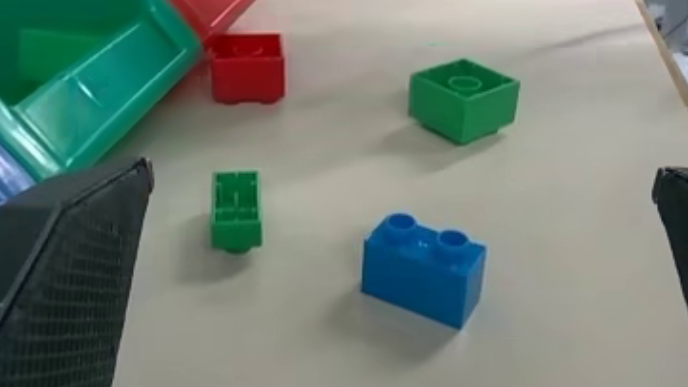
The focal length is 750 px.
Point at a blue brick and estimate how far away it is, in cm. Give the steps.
Position in the image: (418, 269)
Opposite edges: (364, 244), (481, 289)
Size in the image = sqrt((481 - 364)**2 + (289 - 244)**2) = 125 px
True size ~ 3.6 cm
Distance = focal length * true size / size in the image = 750 * 3.6 / 125 = 21.6 cm
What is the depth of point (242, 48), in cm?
34.8
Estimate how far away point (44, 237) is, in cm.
7.0
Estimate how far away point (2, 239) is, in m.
0.070
